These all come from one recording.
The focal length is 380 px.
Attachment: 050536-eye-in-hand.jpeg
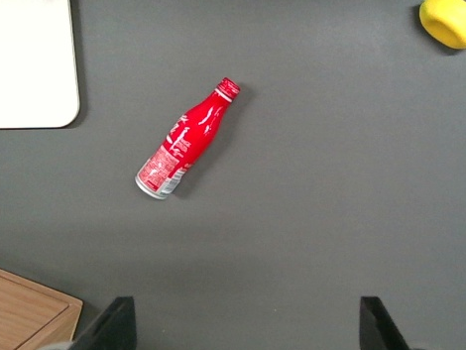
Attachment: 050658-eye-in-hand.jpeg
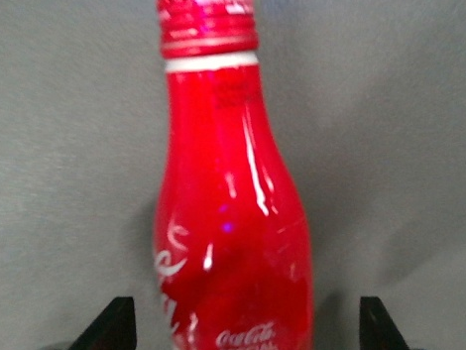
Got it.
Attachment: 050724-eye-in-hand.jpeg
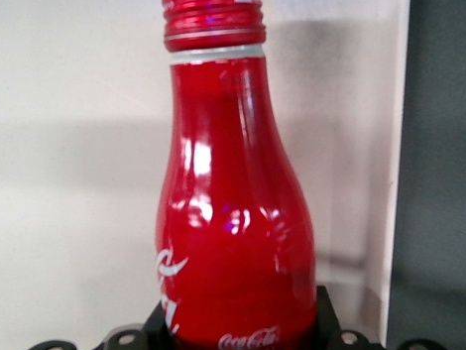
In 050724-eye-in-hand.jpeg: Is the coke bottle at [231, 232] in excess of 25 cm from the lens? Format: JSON {"value": false}
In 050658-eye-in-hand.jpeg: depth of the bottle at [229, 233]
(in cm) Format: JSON {"value_cm": 10.4}
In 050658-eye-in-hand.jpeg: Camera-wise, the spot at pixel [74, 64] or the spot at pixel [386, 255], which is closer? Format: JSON {"value": "spot at pixel [74, 64]"}
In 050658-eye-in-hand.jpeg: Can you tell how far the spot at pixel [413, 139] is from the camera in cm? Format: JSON {"value_cm": 14.2}
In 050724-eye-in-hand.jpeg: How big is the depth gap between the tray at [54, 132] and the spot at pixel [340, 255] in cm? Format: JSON {"value_cm": 3.2}
